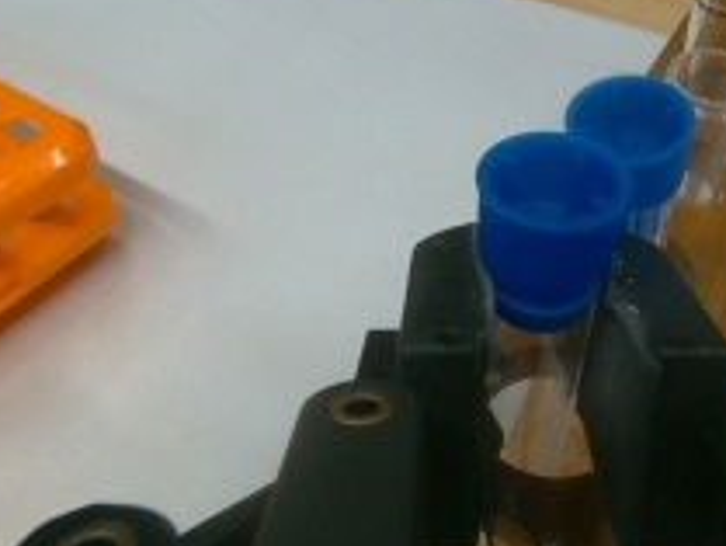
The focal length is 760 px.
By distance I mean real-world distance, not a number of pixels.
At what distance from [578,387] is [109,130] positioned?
0.265 metres

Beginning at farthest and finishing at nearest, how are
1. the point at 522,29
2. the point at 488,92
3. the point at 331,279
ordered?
1. the point at 522,29
2. the point at 488,92
3. the point at 331,279

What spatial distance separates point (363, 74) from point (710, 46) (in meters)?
0.201

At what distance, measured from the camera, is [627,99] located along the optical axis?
0.078 metres

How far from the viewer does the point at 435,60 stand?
32.5 cm

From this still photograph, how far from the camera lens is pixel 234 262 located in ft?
0.835

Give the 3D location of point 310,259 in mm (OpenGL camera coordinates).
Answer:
(-16, 5, -252)

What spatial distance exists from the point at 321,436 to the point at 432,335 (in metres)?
0.015

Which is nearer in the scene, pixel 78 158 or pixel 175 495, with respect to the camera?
pixel 175 495

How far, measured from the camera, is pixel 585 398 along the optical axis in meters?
0.086

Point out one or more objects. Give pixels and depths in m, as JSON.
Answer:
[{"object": "blue-capped tube", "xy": [547, 269], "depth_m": 0.068}]

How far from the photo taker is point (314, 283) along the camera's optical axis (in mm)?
244

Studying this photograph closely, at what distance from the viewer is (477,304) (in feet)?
0.253

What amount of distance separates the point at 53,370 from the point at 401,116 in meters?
0.154

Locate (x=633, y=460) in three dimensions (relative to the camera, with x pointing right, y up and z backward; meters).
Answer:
(0.028, -0.019, -0.076)

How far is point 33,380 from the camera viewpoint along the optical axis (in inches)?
9.08

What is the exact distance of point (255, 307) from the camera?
0.240 meters

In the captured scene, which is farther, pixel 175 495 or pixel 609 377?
pixel 175 495
